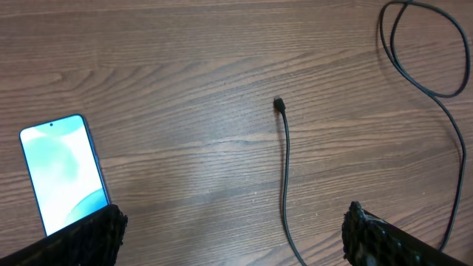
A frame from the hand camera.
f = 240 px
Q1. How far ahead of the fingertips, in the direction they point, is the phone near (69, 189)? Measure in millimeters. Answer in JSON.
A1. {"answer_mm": 158}

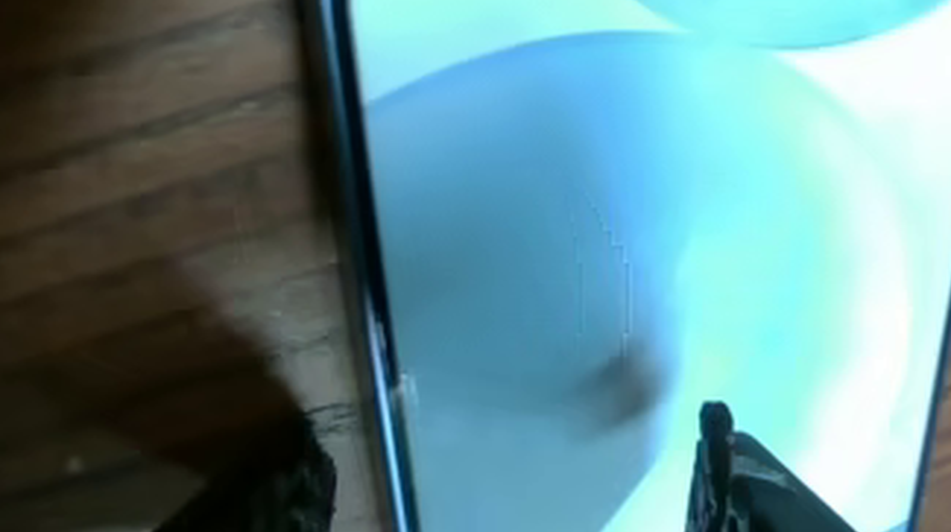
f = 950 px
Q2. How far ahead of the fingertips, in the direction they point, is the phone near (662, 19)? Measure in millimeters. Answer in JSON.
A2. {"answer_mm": 10}

